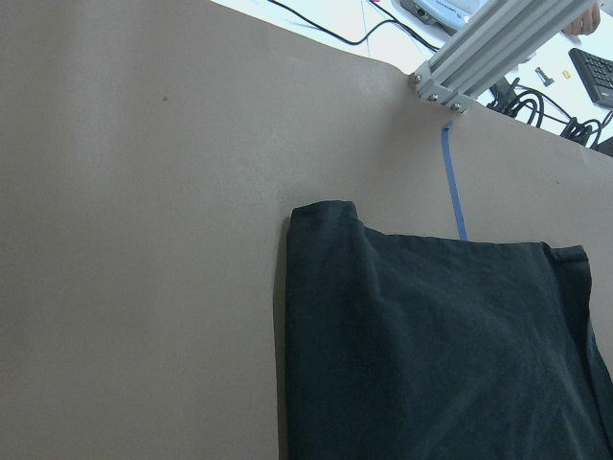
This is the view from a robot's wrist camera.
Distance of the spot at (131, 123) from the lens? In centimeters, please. 30 cm
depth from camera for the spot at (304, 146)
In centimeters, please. 37 cm
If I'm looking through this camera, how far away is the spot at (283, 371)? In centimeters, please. 29 cm
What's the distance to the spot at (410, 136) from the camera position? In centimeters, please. 43 cm
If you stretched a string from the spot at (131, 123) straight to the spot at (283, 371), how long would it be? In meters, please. 0.19 m
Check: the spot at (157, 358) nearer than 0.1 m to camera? no
